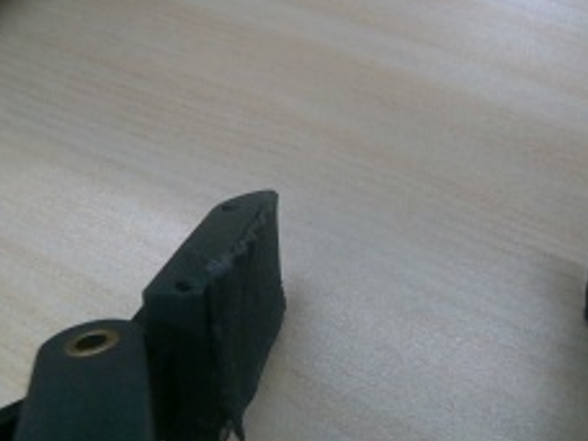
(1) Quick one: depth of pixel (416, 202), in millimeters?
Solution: 120 mm
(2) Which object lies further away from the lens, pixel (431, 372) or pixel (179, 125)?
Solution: Pixel (179, 125)
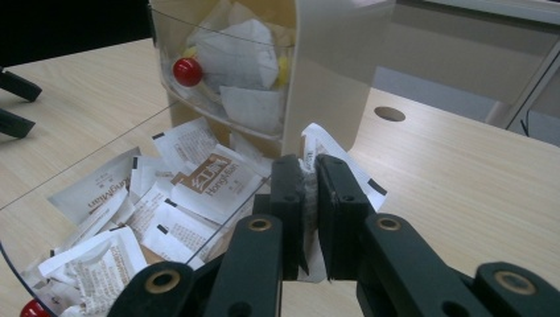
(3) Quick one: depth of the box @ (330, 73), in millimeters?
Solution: 197 mm
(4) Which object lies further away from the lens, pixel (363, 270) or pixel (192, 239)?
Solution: Pixel (192, 239)
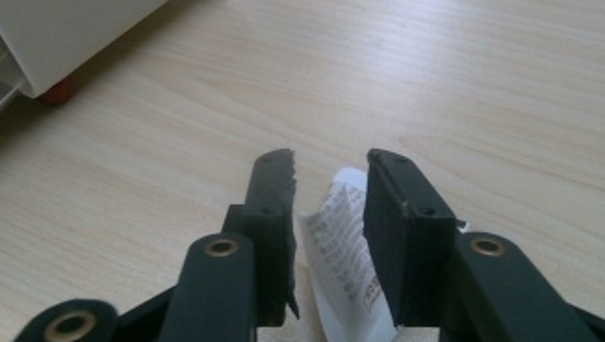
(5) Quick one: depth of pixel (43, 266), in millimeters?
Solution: 132 mm
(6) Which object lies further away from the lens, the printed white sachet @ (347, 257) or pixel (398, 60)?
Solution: Pixel (398, 60)
